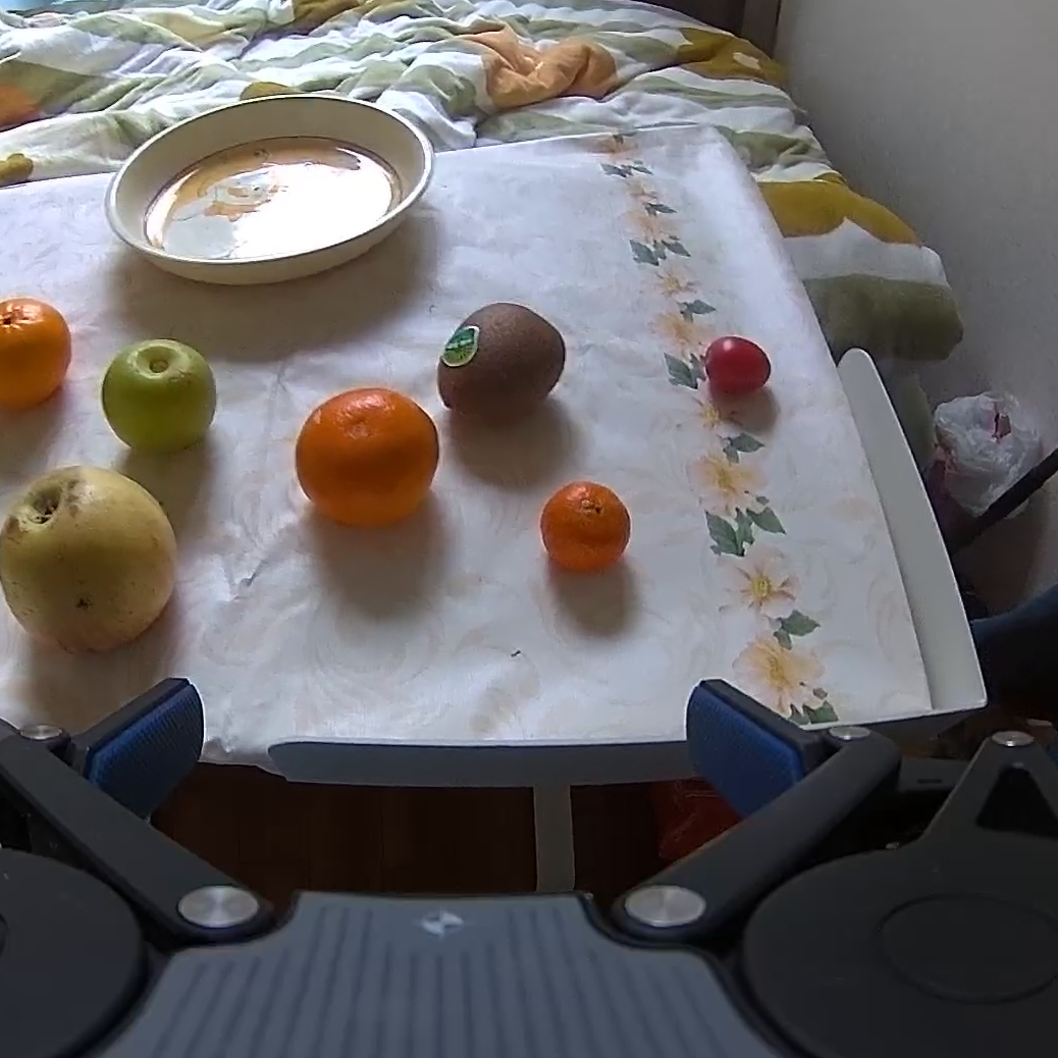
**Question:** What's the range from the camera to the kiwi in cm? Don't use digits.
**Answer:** Thirty-one centimetres

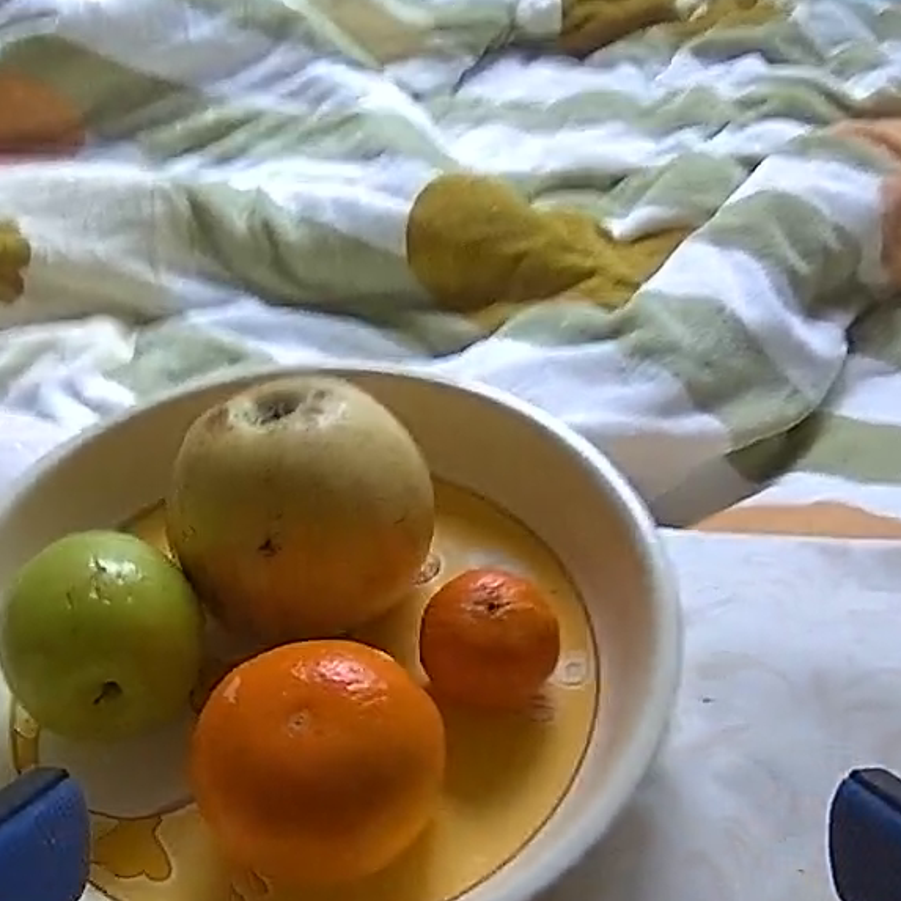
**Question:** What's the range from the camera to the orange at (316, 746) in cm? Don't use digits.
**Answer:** Twenty-four centimetres

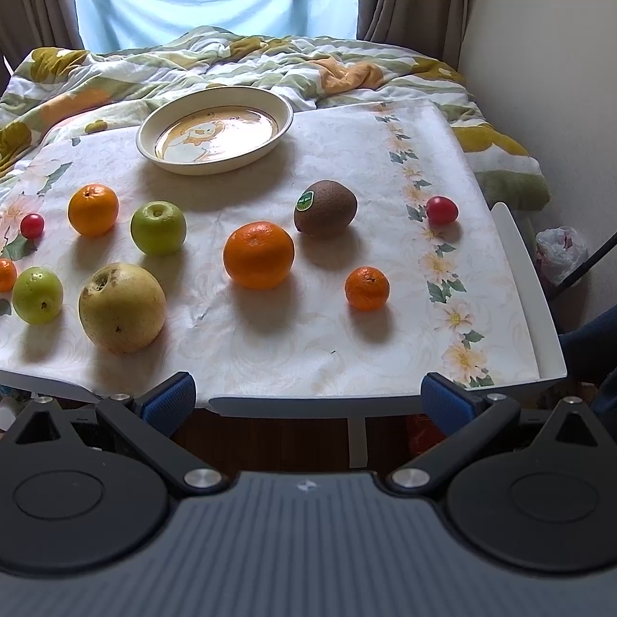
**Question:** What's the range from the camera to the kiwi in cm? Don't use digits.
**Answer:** Twenty-nine centimetres

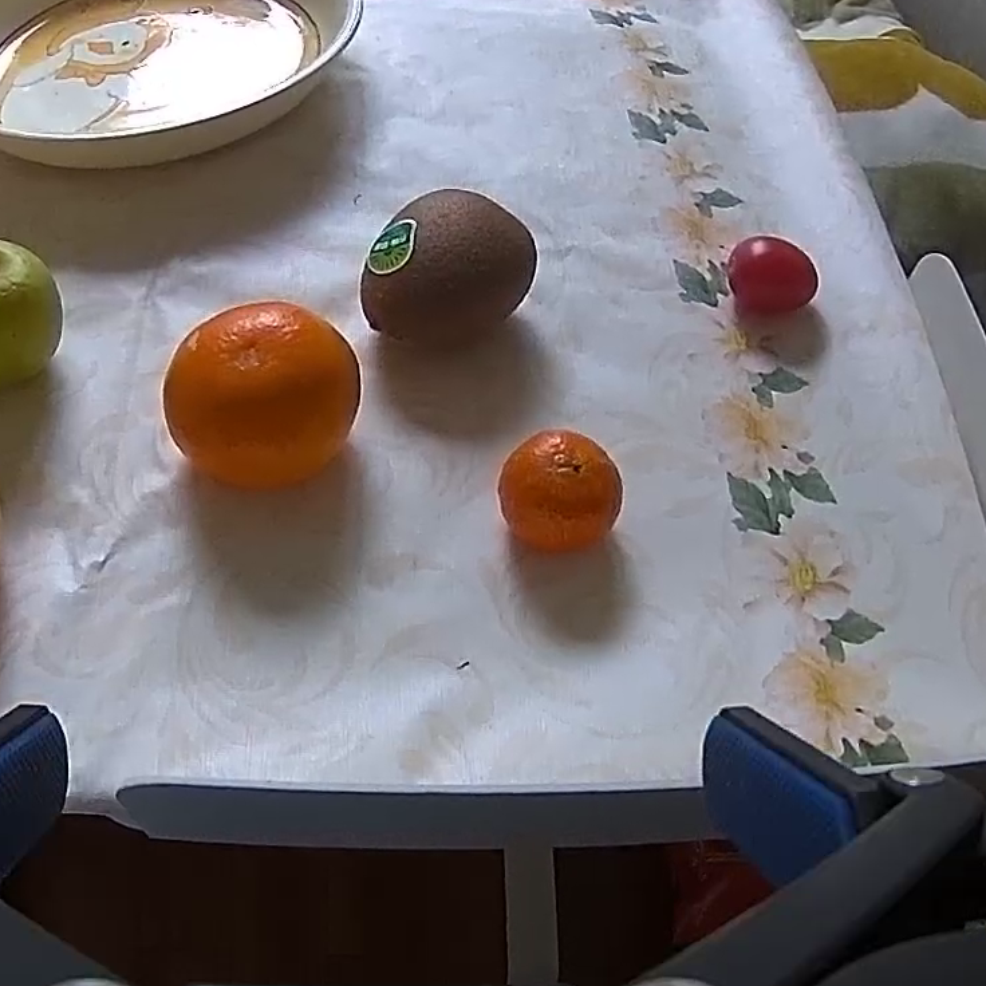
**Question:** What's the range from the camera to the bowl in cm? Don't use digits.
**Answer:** Forty-two centimetres

